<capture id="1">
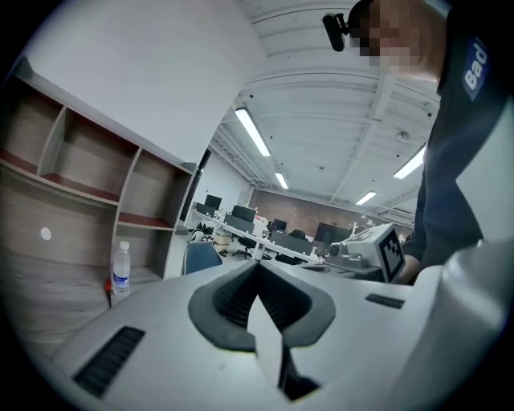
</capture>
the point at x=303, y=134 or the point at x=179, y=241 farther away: the point at x=179, y=241
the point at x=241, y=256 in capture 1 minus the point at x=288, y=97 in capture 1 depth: 172cm
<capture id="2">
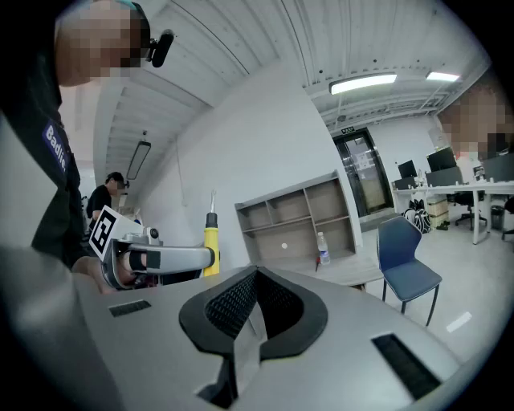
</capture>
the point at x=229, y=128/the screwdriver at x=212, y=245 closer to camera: the screwdriver at x=212, y=245
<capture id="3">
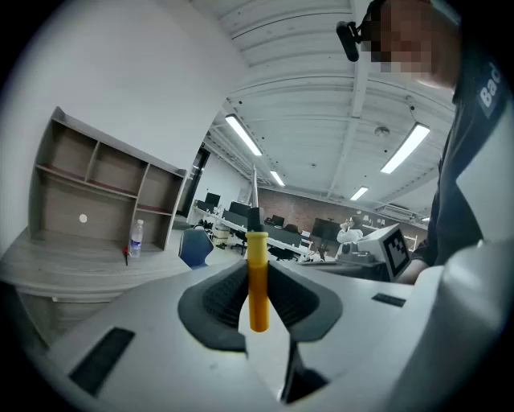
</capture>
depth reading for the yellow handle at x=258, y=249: 11cm
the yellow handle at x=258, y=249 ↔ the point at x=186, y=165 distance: 99cm
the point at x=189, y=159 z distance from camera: 86cm
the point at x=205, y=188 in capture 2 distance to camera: 139cm
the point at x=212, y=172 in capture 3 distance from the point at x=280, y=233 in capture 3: 313cm
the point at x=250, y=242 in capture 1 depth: 280cm
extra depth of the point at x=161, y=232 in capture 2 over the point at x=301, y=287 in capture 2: 199cm
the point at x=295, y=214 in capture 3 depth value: 468cm
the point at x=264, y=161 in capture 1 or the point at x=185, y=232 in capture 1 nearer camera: the point at x=185, y=232 in capture 1
